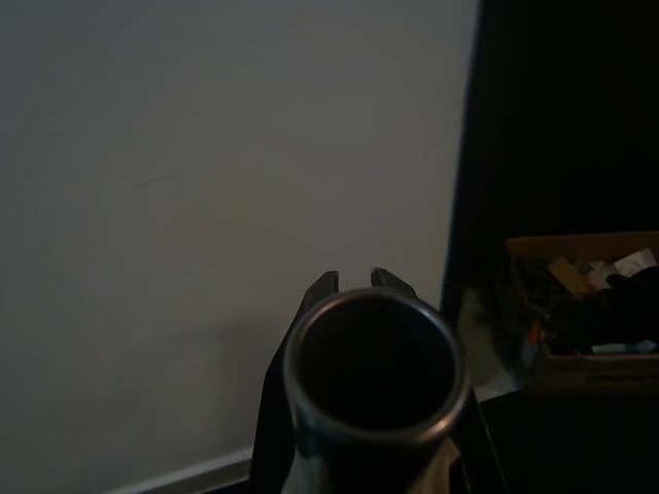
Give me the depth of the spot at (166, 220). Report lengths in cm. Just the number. 36.8
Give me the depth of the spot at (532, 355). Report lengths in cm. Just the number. 78.4
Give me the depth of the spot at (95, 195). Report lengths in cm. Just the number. 33.5
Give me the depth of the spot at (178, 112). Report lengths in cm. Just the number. 30.6
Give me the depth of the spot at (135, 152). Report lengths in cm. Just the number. 31.9
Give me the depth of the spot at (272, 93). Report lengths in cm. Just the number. 31.2
